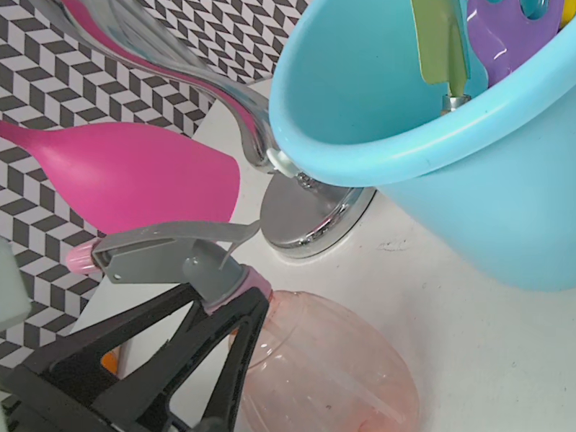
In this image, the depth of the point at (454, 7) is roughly 10.7 inches.
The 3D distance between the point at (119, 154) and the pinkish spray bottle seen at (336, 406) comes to 8.0 inches.
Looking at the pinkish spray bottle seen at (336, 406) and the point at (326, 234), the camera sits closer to the pinkish spray bottle seen at (336, 406).
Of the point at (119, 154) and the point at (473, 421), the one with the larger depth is the point at (119, 154).
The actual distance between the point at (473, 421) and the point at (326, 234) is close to 8.2 inches.
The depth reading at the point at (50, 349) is 10.3 inches.
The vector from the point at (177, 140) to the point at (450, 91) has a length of 8.0 inches.
